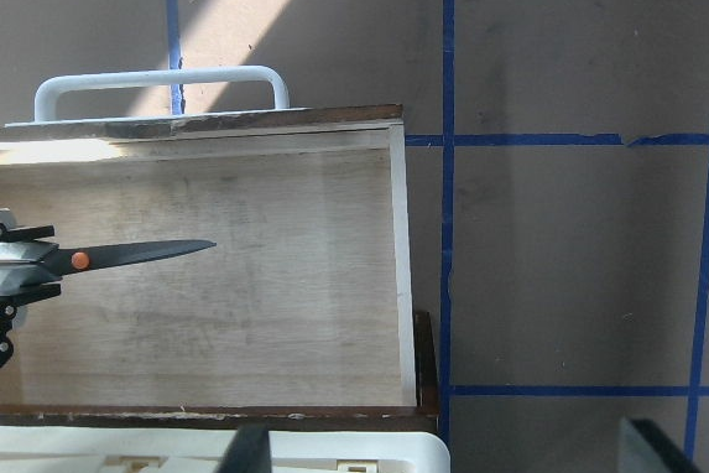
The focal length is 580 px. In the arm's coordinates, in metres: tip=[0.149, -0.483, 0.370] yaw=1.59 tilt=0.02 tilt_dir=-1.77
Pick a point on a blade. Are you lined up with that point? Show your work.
Blade: pixel (72, 260)
Going straight down, the gripper lands at: (423, 247)
Error right in the picture: about -0.206 m
Error up in the picture: about 0.025 m, after correcting for the viewing angle (in raw pixels, the point is below the landing spot)
Picture right, in the arm's axes = (cos(yaw), sin(yaw)) = (cos(1.59), sin(1.59)) = (-0.019, 1.000)
Picture up, in the arm's axes = (-sin(yaw), cos(yaw)) = (-1.000, -0.019)
Move = error right * picture right + error up * picture up = -0.206 * (-0.019, 1.000) + 0.025 * (-1.000, -0.019) = (-0.021, -0.206) m
Goal = tip + move = (0.149, -0.483) + (-0.021, -0.206) = (0.128, -0.689) m
Length of the move = sqrt((-0.021)^2 + (-0.206)^2) = 0.207 m
Lined up (within 0.02 m)? 0.207 >= 0.02, so no
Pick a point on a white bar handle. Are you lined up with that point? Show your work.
White bar handle: pixel (58, 86)
Going straight down, the gripper lands at: (423, 247)
Error right in the picture: about -0.237 m
Error up in the picture: about 0.132 m
Picture right, in the arm's axes = (cos(yaw), sin(yaw)) = (cos(1.59), sin(1.59)) = (-0.019, 1.000)
Picture up, in the arm's axes = (-sin(yaw), cos(yaw)) = (-1.000, -0.019)
Move = error right * picture right + error up * picture up = -0.237 * (-0.019, 1.000) + 0.132 * (-1.000, -0.019) = (-0.127, -0.240) m
Goal = tip + move = (0.149, -0.483) + (-0.127, -0.240) = (0.022, -0.723) m
Length of the move = sqrt((-0.127)^2 + (-0.240)^2) = 0.272 m
Lined up (within 0.02 m)? 0.272 >= 0.02, so no
